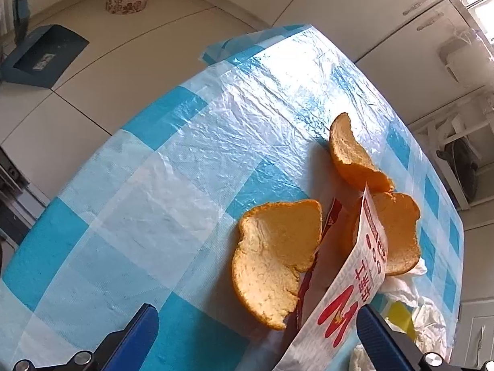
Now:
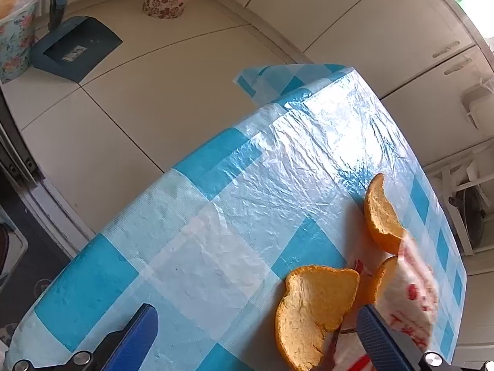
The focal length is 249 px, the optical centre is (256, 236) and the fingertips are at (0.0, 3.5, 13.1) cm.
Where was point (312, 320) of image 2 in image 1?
[279, 263]
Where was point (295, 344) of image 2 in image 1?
[263, 292]
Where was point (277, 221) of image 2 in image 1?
[229, 165]
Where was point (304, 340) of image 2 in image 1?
[275, 286]
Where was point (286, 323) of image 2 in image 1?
[247, 270]
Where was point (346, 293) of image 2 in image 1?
[310, 226]
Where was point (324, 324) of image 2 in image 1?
[295, 264]
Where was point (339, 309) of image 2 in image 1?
[308, 245]
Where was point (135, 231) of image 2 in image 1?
[84, 187]
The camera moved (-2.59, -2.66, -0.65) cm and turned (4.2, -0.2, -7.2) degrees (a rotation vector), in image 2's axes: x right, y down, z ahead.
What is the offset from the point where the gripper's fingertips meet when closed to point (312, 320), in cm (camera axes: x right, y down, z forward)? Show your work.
Same point in image 1: (279, 263)
Lens distortion: too large to triangulate
Depth ≈ 15.4 cm
Right of the camera ≈ 3.7 cm
Down from the camera ≈ 5.5 cm
From the fingertips = (right, down, depth) − fingertips = (3.7, 5.5, 15.4) − (0.0, 3.5, 13.1) = (3.7, 2.0, 2.3) cm
Between the fingers? no
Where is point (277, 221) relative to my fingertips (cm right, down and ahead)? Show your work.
Same point in image 1: (229, 165)
Lens distortion: small
Without the rotation = (229, 165) rotated by (-4.2, 0.2, 7.2) degrees = (238, 182)
Parallax in x = 238 − 277 = -39 px
Pixels from centre = 238 − 256 = -18 px
Depth = (focal length × move right − pixels from centre × move ahead) / parallax = (249 × (-2.59) − (-18) × (-0.65)) / (-39) = (-644.91 − 11.7) / (-39) = -656.61 / (-39) = 16.8 cm
Right of the camera = (x − centre x) × depth / focal length = (277 − 256) × 16.8 / 249 = 1.4 cm
Down from the camera = (y − centre y) × depth / focal length = (221 − 236) × 16.8 / 249 = -1.0 cm
From the fingertips = (right, down, depth) − fingertips = (1.4, -1.0, 16.8) − (0.0, 3.5, 13.1) = (1.4, -4.5, 3.7) cm
Between the fingers? no
